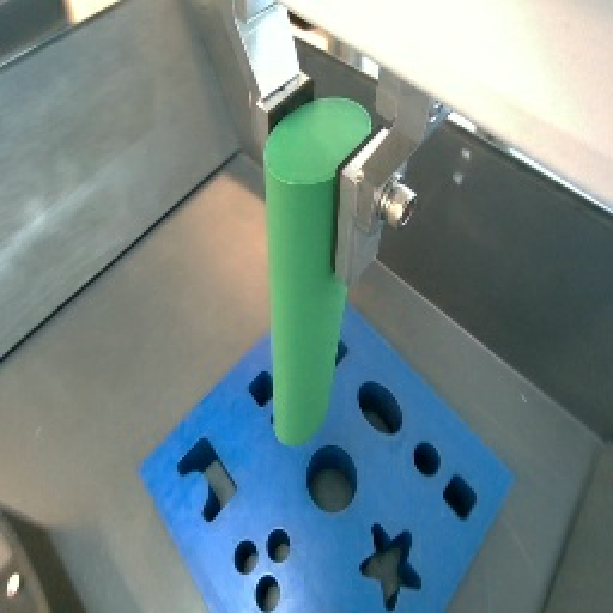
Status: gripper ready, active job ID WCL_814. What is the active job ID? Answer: WCL_814
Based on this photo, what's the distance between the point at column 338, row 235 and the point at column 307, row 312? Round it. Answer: 3 cm
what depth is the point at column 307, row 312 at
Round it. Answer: 15 cm
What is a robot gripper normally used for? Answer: It is used for grasping and moving objects.
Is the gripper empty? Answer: No, it isn't.
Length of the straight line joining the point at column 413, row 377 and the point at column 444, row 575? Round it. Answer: 13 cm
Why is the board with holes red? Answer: The board with holes is actually blue, not red.
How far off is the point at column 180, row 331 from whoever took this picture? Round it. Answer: 44 cm
